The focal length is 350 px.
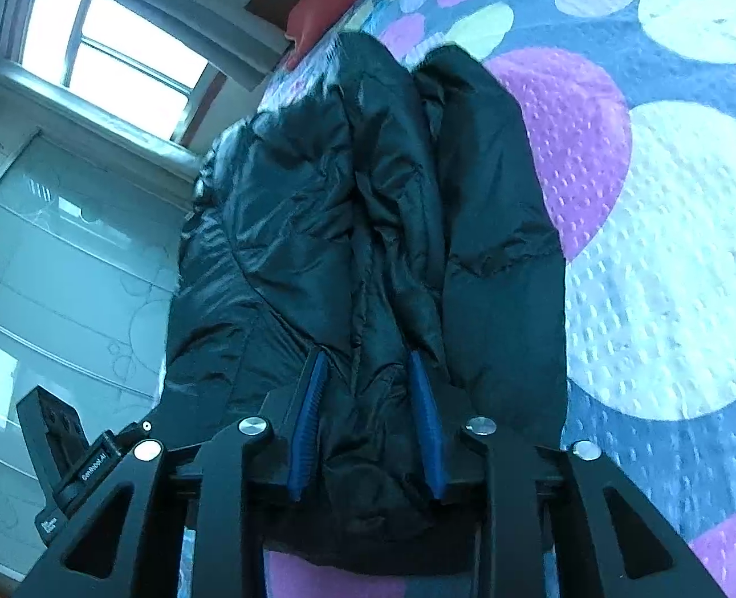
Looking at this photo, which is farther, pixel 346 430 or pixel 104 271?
pixel 104 271

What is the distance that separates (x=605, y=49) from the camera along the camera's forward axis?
0.400ft

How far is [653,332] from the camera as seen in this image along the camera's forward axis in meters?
0.09

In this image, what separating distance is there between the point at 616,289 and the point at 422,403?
0.09 meters

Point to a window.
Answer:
(101, 60)

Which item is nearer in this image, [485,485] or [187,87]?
[485,485]

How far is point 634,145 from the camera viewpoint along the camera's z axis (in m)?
0.11

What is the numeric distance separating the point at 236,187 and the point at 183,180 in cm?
228.3

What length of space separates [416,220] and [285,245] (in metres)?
0.06

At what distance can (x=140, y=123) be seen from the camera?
5.936 ft

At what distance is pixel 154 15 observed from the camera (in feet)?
3.43

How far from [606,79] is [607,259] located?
0.10 meters

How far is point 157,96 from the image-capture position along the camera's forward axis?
5.487 ft

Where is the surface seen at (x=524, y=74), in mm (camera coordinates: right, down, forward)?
(99, -140, 174)

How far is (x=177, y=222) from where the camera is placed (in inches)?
89.66

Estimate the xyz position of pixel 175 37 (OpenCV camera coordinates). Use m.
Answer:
(-0.950, -1.253, 1.170)

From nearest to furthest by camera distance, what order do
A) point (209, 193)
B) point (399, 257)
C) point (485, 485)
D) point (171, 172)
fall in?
point (485, 485) < point (399, 257) < point (209, 193) < point (171, 172)

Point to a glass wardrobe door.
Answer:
(27, 305)

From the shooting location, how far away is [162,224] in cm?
219.0
